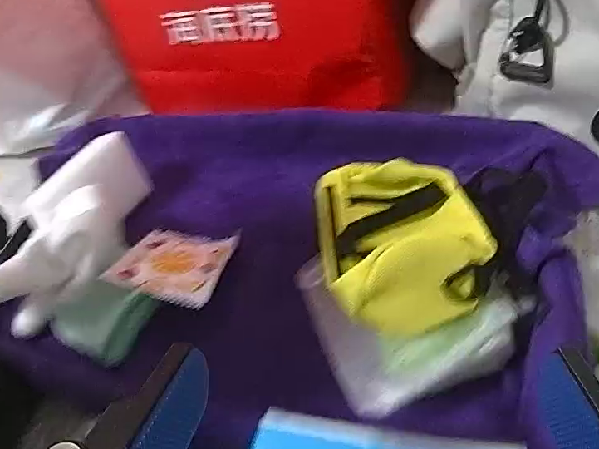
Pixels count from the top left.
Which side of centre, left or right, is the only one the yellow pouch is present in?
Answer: right
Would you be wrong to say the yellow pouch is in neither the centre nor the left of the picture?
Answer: no
